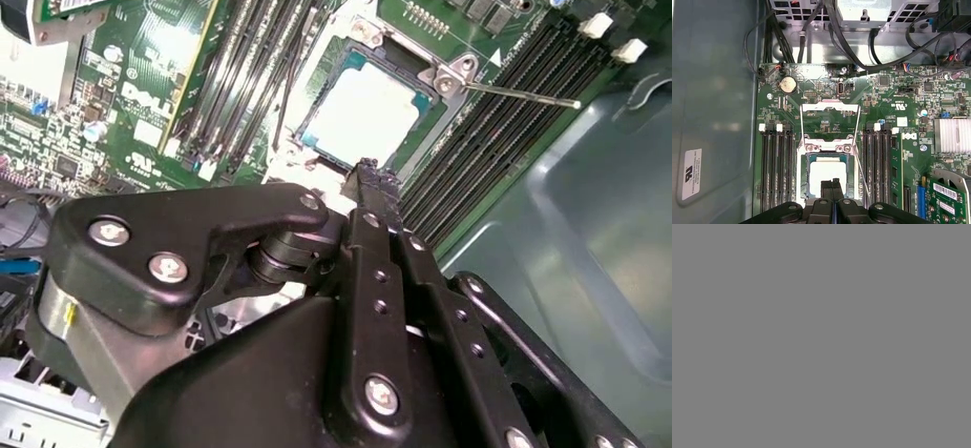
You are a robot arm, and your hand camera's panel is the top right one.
The distance from the camera to the cpu cover near [830, 106] is 23.2 centimeters.
Measured point to point, pixel [825, 125] and the cpu cover near [830, 106] are 2.5 centimeters apart.
A straight line from pixel [780, 194] to pixel [866, 114] would be 14.5 centimeters long.
Pixel [780, 194] lies at roughly 22.3 centimeters from the camera.
Seen from the camera, pixel [689, 129] lies at a depth of 11.7 centimeters.
Looking through the camera, pixel [929, 7] is about 22.0 centimeters away.
Going straight from pixel [702, 127] to pixel [929, 7] covers 27.1 centimeters.
As far as I can tell, pixel [825, 125] is 23.3 centimeters from the camera.
